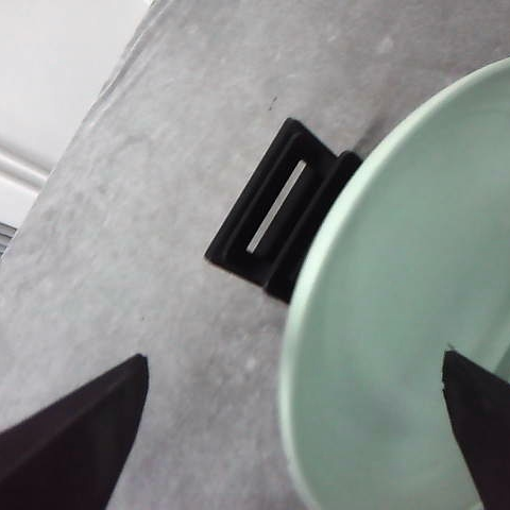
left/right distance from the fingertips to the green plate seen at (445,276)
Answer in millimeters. right by 61
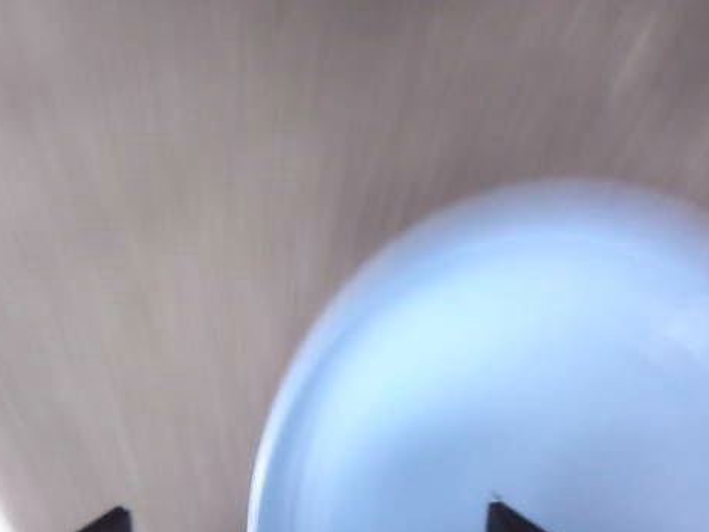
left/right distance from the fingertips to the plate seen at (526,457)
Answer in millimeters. right by 68
